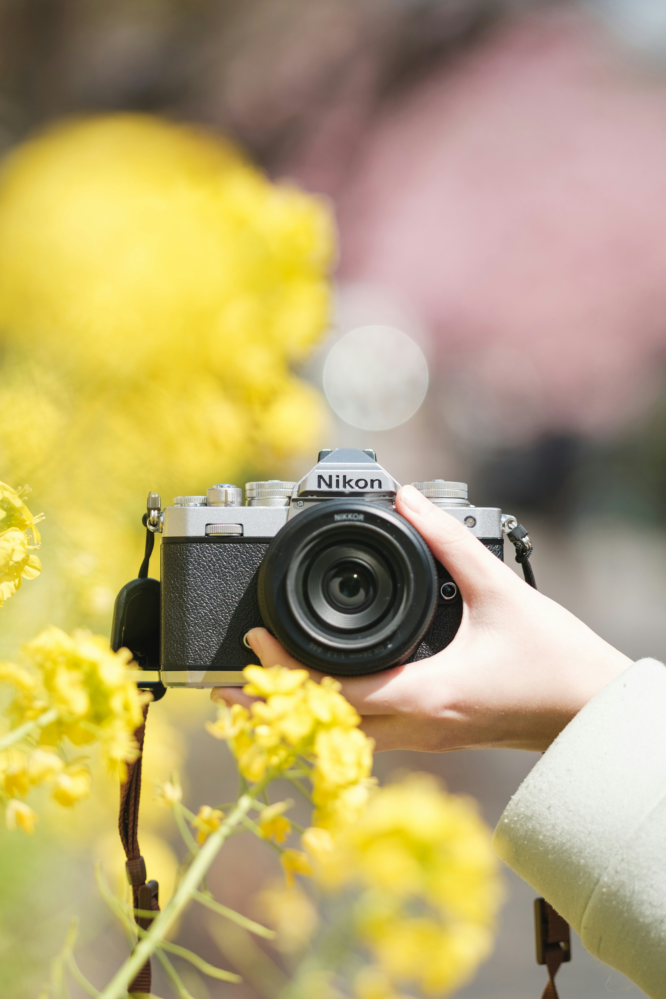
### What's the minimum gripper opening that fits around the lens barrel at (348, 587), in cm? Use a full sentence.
The real-world width of the lens barrel at (348, 587) is close to 7.0 centimeters.

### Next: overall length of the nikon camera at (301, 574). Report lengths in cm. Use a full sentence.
Based on the photo, the length of the nikon camera at (301, 574) is estimated at 16.4 centimeters.

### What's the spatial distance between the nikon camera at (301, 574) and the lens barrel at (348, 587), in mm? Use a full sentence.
Taking depth into account, the nikon camera at (301, 574) and the lens barrel at (348, 587) are 21 millimeters apart.

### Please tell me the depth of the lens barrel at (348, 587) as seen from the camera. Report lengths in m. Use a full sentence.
The camera is separated from the lens barrel at (348, 587) by 0.340 meters.

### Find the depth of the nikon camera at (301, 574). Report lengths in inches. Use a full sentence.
From where the picture was taken, the nikon camera at (301, 574) is about 13.1 inches away.

